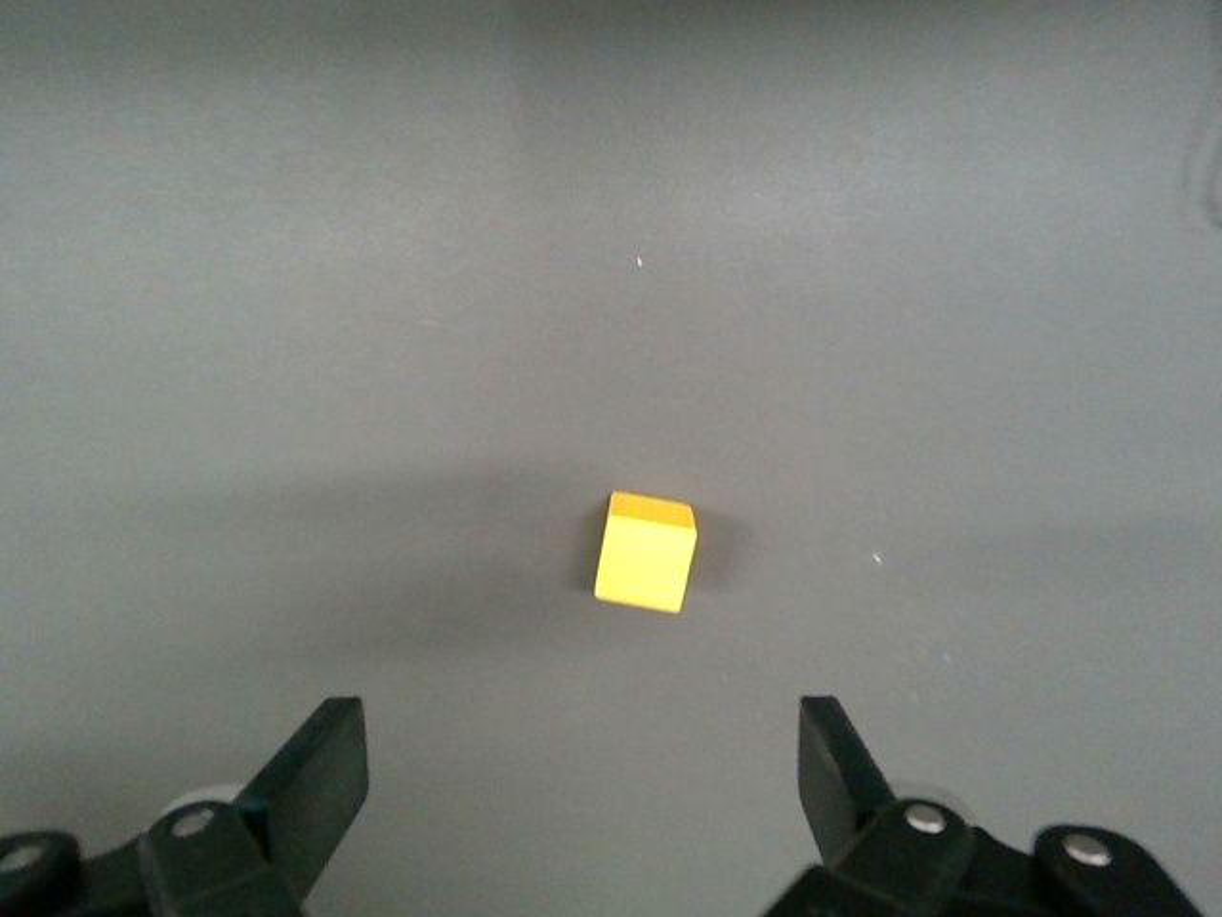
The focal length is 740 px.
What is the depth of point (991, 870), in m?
0.100
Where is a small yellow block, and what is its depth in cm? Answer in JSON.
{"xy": [652, 533], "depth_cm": 40.9}
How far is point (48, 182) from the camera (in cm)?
42.3
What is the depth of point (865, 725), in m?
0.491
